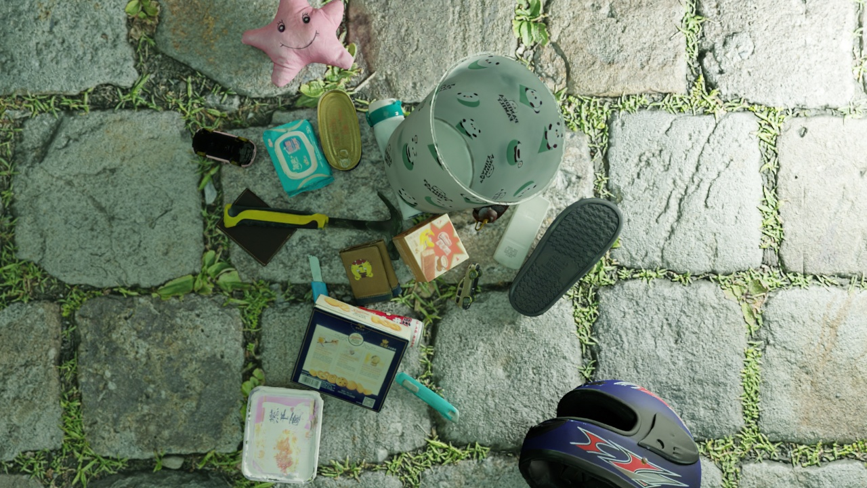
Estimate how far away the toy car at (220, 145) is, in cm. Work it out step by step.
Edges: (192, 139), (255, 155)
Real size across the line of sight ≈ 12.0 cm
Size in pixels = √((255 - 192)² + (155 - 139)²) = 65 px
Focal length ≈ 620 px
Distance from the camera = focal length × real size / size in pixels = 620 × 12.0 / 65 = 114.5 cm
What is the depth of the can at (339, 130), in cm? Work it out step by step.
Edges: (332, 90), (346, 171)
Real size across the line of sight ≈ 15.2 cm
Size in pixels = √((346 - 332)² + (171 - 90)²) = 82 px
Distance from the camera = focal length × real size / size in pixels = 620 × 15.2 / 82 = 114.9 cm
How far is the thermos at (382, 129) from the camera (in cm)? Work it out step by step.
Edges: (381, 99), (404, 220)
Real size across the line of sight ≈ 22.7 cm
Size in pixels = √((404 - 381)² + (220 - 99)²) = 123 px
Distance from the camera = focal length × real size / size in pixels = 620 × 22.7 / 123 = 114.4 cm
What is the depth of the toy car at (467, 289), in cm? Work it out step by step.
Edges: (475, 263), (462, 308)
Real size across the line of sight ≈ 9.0 cm
Size in pixels = √((475 - 462)² + (308 - 263)²) = 47 px
Distance from the camera = focal length × real size / size in pixels = 620 × 9.0 / 47 = 118.7 cm
